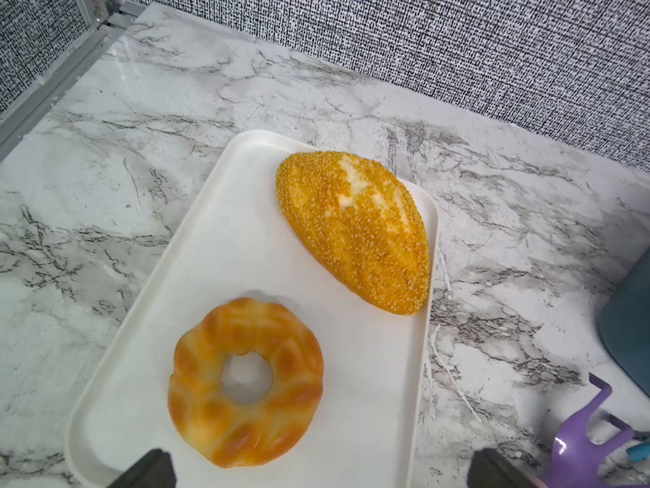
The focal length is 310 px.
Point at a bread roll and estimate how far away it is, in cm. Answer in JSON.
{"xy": [348, 206], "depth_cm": 24.0}
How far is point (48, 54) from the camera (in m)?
0.371
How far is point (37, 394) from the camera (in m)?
0.204
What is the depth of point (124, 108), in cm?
31.5
